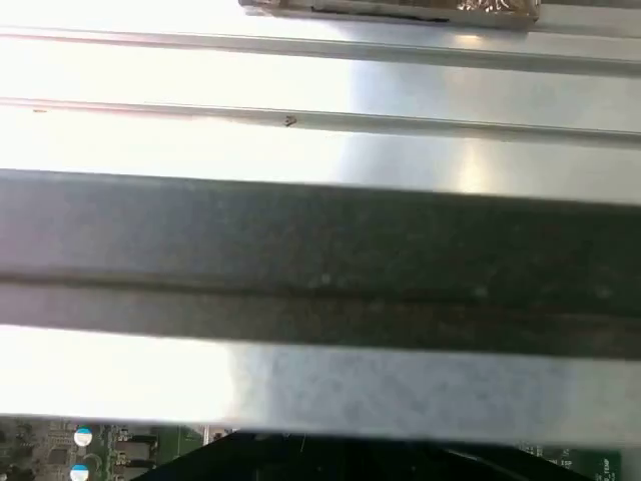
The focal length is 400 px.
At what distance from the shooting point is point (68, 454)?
0.172m

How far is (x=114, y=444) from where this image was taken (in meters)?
0.172

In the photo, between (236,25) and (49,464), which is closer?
(49,464)

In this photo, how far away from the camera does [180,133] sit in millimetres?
218

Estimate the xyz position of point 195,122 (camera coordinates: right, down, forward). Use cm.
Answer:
(-6.7, -6.7, 21.6)

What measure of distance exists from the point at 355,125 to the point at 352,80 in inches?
0.93

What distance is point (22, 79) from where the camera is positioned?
0.209 metres

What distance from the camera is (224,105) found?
8.33 inches

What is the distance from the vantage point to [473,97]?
212 millimetres

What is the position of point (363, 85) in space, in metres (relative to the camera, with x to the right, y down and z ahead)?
(0.024, -0.085, 0.212)

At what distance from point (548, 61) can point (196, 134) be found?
0.643 feet

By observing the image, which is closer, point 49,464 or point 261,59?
point 49,464

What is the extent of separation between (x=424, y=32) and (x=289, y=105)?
3.27 inches

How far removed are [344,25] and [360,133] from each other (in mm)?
59

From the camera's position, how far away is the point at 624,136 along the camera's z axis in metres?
0.213

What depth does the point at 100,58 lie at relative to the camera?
0.692ft
